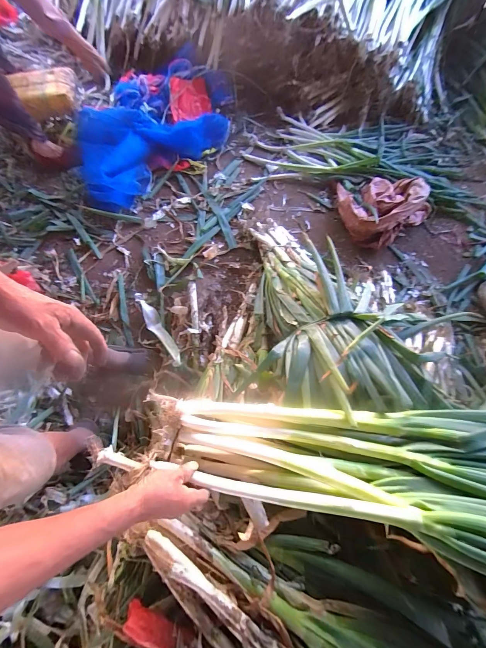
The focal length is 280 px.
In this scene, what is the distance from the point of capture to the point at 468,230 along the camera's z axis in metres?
1.199

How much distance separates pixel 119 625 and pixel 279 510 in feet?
1.179

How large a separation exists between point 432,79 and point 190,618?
7.230 feet

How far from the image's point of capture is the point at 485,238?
1.169 metres

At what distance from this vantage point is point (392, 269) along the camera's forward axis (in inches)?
47.18

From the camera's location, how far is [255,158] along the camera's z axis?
140.6 cm

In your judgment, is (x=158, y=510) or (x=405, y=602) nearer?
(x=158, y=510)

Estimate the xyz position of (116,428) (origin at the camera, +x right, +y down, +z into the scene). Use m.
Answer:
(-0.449, 0.370, 1.005)

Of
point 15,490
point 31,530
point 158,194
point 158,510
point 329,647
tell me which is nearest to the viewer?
point 31,530

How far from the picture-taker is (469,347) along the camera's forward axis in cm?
105.0

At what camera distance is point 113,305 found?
1125 millimetres

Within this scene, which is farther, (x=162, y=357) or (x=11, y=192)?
(x=11, y=192)

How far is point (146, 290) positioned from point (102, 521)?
0.922 meters

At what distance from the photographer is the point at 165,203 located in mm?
1282

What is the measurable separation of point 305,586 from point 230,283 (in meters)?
0.920

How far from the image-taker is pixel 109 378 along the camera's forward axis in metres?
1.023

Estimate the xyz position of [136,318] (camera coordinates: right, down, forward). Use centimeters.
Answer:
(-42.6, -2.1, 113.3)

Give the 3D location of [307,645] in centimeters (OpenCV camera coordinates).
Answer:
(10.8, 53.7, 47.4)

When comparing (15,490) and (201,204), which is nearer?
(15,490)

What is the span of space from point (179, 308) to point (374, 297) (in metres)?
0.719

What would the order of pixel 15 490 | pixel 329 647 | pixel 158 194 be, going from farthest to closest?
1. pixel 158 194
2. pixel 15 490
3. pixel 329 647

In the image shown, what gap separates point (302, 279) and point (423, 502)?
1.978 ft

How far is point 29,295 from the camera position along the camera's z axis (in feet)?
1.088
